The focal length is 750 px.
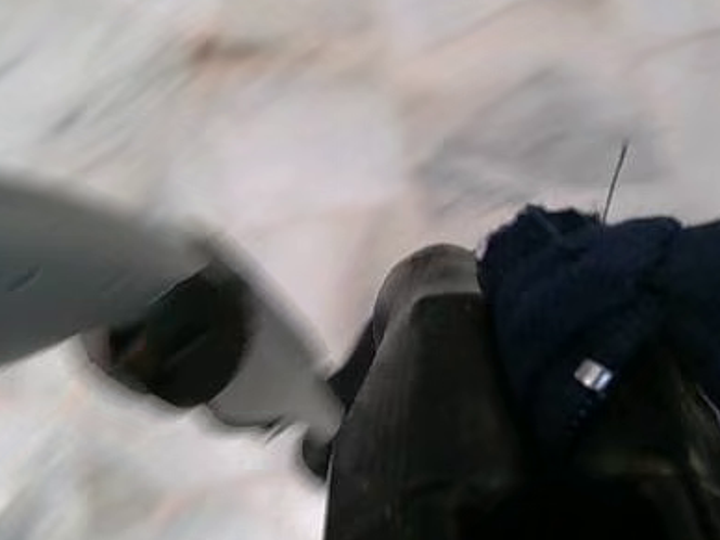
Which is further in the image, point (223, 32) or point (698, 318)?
point (223, 32)

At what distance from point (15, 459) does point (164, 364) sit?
2.723ft

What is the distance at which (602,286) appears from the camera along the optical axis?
6.4 cm

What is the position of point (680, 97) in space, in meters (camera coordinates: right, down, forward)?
(0.365, -0.198, 0.823)

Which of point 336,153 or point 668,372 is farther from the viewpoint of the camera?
point 336,153

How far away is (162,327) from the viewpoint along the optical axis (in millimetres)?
357

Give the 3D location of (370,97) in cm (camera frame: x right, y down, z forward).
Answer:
(1.3, -21.3, 93.4)

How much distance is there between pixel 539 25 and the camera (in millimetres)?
879

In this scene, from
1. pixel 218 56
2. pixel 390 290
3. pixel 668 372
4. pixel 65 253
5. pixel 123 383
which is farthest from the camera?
pixel 218 56

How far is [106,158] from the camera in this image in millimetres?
1062

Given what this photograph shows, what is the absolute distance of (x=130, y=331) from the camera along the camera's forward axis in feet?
1.163

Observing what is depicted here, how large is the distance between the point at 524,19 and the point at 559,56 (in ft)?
0.215

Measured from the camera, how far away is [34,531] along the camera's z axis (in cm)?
101.6

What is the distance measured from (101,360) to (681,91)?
71.6 centimetres

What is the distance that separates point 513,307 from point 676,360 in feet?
0.050

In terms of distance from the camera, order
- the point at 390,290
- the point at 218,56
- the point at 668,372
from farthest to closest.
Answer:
the point at 218,56 → the point at 390,290 → the point at 668,372

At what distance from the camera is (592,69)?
849mm

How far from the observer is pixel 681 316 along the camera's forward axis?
67 mm

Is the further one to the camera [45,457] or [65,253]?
[45,457]

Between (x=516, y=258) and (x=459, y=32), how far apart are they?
0.892 meters

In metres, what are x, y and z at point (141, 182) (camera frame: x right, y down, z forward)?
(-0.289, -0.115, 1.031)

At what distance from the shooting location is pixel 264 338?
423 mm

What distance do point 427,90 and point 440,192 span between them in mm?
131
